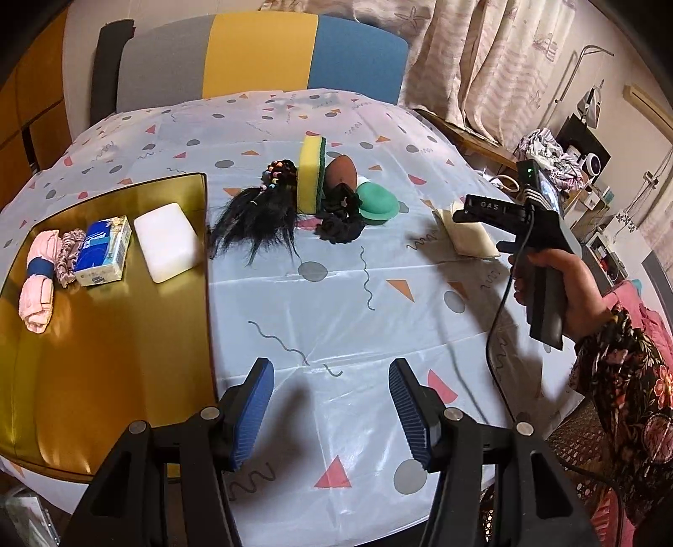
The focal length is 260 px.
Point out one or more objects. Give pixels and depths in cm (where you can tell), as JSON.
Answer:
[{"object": "green round puff", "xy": [377, 202], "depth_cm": 31.3}, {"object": "rolled pink cloth", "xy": [38, 286]}, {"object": "white foam block", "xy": [166, 242], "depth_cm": 20.3}, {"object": "chair", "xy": [253, 55]}, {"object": "gold tray", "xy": [105, 337]}, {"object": "black wig", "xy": [257, 219], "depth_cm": 24.7}]

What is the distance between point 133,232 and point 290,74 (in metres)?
0.818

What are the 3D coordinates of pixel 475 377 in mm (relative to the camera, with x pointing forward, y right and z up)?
(218, 145, -84)

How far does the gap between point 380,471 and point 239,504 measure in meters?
0.104

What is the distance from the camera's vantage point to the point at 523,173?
0.708ft

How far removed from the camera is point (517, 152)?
113.0 centimetres

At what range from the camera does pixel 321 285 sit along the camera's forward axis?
0.245m

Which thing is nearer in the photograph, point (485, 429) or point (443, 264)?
point (485, 429)

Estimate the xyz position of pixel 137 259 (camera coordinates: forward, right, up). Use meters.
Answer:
(0.207, -0.197, 0.035)

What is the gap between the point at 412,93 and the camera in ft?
3.005

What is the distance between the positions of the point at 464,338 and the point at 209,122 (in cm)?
62.8

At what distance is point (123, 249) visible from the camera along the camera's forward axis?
193 millimetres

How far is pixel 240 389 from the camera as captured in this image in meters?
0.090

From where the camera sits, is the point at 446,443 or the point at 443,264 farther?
the point at 443,264

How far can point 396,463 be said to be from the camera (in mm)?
160

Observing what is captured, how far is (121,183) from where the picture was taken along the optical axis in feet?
0.898

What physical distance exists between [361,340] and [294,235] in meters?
0.136

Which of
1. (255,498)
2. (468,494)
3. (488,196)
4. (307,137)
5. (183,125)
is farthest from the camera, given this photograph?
(488,196)
